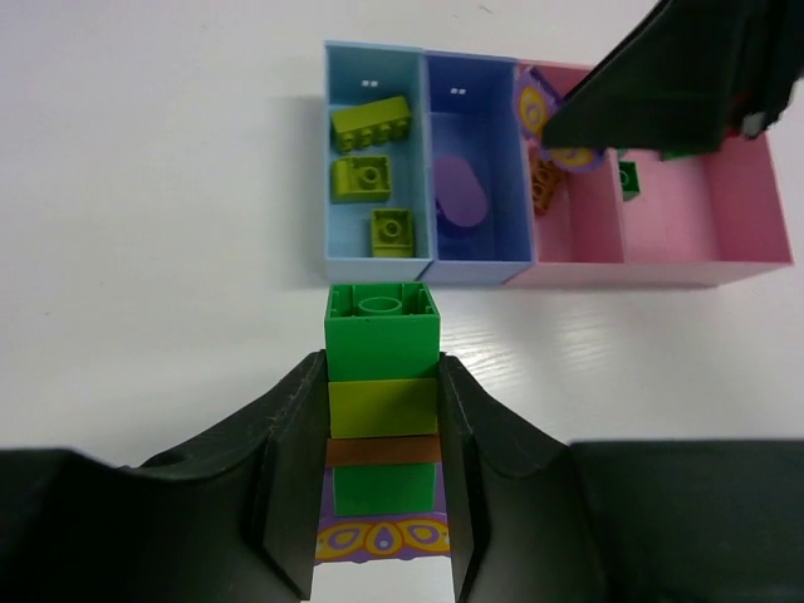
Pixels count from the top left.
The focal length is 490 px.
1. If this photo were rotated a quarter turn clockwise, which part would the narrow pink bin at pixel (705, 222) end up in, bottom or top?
Bottom
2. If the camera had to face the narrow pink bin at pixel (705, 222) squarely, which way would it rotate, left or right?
Right
